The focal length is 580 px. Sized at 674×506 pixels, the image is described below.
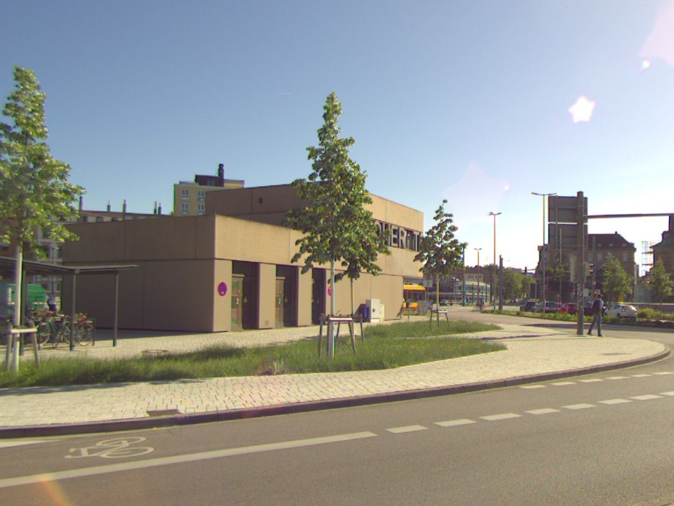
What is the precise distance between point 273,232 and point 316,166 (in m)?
13.9

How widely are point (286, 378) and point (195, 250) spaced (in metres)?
14.9

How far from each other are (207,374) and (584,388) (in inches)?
262

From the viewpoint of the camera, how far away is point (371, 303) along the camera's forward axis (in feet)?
114

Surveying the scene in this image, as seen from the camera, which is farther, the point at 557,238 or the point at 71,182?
the point at 557,238

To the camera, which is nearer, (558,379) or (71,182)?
(558,379)

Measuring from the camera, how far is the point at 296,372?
35.1 feet

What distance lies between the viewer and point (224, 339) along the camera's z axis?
18.6 metres

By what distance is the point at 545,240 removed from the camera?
25638mm

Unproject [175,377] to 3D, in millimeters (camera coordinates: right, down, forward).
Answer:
(-2848, 2138, 10670)

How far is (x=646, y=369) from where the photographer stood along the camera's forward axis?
1093 cm

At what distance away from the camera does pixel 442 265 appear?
2600 cm

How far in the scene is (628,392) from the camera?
27.2 feet

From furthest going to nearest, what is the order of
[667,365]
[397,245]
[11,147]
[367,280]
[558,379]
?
[397,245], [367,280], [11,147], [667,365], [558,379]

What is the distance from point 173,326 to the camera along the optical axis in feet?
81.9

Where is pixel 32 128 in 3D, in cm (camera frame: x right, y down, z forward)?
(-599, -236, 1237)

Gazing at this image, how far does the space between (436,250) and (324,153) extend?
13.6m

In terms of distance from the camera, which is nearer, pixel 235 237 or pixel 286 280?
pixel 235 237

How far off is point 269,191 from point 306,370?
23486 mm

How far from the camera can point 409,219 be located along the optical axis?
4107cm

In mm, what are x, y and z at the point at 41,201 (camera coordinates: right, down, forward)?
(-5743, -942, 12139)

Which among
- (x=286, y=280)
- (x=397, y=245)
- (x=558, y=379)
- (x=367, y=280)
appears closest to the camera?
(x=558, y=379)

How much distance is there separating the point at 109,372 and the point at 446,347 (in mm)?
7833
